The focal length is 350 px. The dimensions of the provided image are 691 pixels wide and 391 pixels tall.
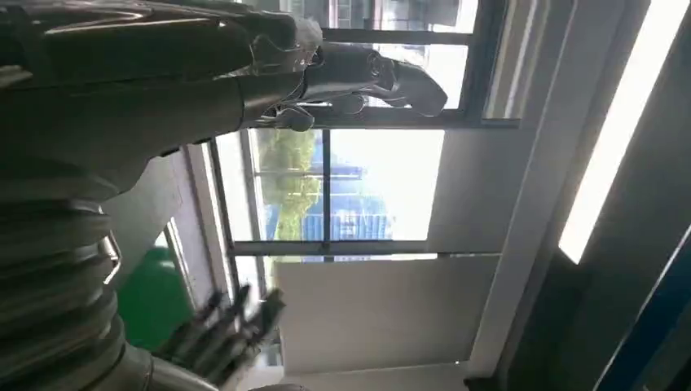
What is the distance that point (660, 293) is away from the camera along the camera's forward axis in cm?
150.5

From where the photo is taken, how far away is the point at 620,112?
1667 millimetres

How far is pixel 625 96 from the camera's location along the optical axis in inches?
64.28

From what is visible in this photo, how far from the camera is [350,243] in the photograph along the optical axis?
3997mm

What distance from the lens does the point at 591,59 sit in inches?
88.37

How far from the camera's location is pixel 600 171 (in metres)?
1.815

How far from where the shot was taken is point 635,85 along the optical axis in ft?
5.199

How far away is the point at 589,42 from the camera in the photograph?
7.203 feet

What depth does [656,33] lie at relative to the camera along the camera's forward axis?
1440 millimetres
